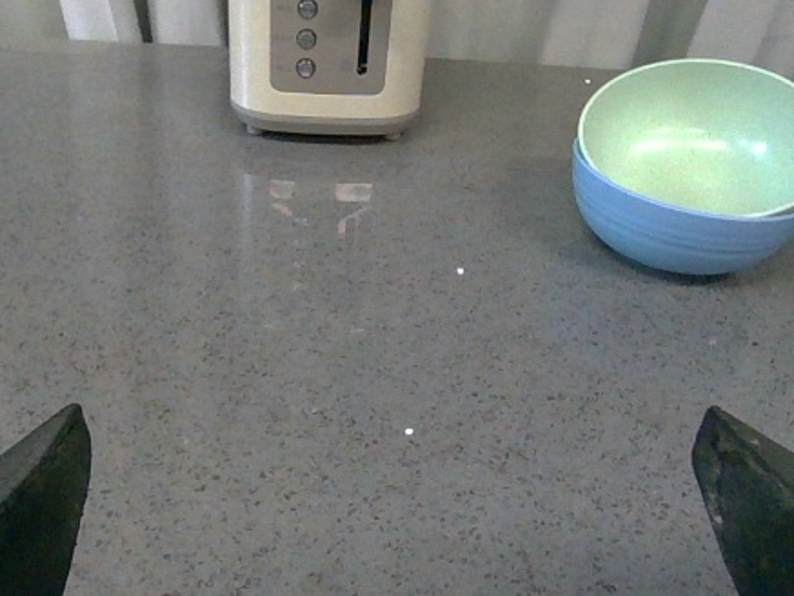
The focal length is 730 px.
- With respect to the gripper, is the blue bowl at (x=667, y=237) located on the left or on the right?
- Right.
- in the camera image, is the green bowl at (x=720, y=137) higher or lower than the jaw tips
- Higher.
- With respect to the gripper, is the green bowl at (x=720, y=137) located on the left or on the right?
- Right.
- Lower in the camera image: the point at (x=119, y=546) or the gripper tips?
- The point at (x=119, y=546).
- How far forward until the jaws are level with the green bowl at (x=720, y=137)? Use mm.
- Around 364mm.
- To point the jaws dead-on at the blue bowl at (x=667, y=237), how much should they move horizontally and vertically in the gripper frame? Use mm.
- Right by 178mm, down by 103mm.
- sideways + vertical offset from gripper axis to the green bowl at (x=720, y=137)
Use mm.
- Right by 248mm, down by 81mm.
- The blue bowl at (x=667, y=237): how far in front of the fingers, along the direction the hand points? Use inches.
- Around 10.4in.
